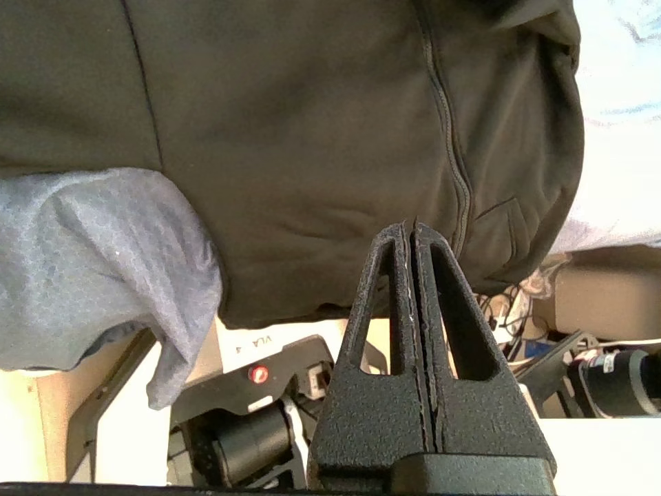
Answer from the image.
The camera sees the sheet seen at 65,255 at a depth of 25.1 cm.
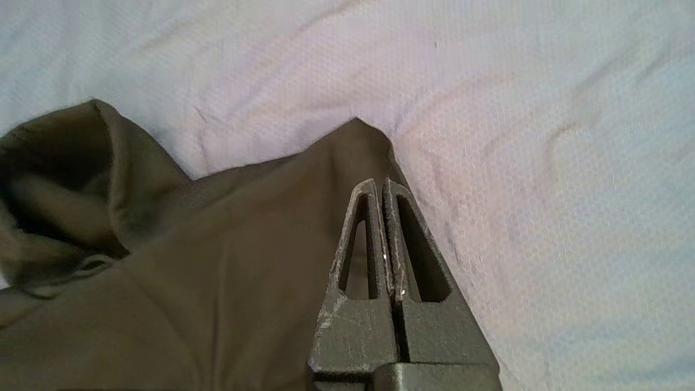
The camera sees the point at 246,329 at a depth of 33.1 cm.
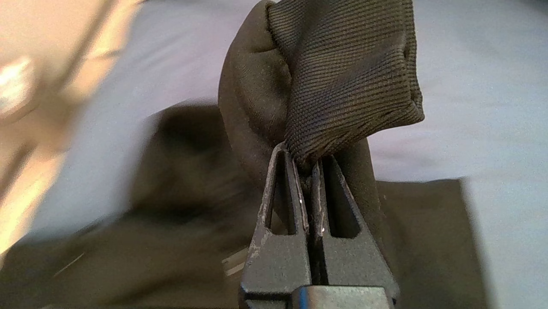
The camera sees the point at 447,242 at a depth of 31.5 cm.
